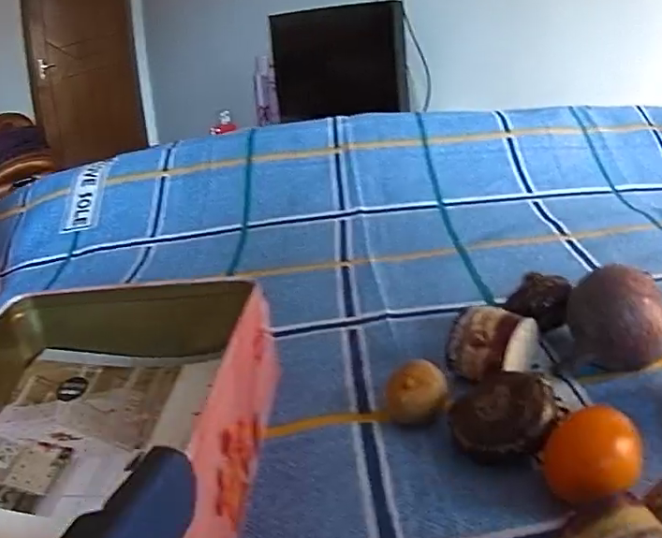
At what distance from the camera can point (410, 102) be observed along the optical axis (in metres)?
1.705

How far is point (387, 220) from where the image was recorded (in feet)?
1.423

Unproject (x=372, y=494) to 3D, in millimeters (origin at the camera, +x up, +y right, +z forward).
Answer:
(-80, 13, 192)

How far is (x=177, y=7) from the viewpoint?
11.033 ft

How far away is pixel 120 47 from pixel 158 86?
1.635ft

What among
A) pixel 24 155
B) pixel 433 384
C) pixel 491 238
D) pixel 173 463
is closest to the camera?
pixel 173 463

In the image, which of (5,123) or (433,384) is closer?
(433,384)

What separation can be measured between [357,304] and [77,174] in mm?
337

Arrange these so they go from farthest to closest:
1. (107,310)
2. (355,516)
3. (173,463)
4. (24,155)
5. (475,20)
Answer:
(24,155) > (475,20) > (107,310) > (355,516) > (173,463)

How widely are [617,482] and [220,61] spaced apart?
10.566 feet

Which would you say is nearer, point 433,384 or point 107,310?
point 433,384

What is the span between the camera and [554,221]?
1.331 feet

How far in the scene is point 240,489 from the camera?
194mm

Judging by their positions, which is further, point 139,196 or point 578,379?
point 139,196

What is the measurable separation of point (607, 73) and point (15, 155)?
3191 millimetres

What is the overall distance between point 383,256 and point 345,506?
0.215 meters

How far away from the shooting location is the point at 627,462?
15.9cm

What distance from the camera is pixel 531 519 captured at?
0.169m

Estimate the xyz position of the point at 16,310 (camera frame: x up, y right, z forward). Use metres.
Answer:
(-0.020, -0.174, 0.280)

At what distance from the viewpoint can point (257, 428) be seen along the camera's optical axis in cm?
22.4

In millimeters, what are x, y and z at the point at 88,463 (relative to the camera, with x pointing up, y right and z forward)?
(-82, -108, 223)

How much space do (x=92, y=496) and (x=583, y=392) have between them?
211 mm

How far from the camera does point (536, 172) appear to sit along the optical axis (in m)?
0.465
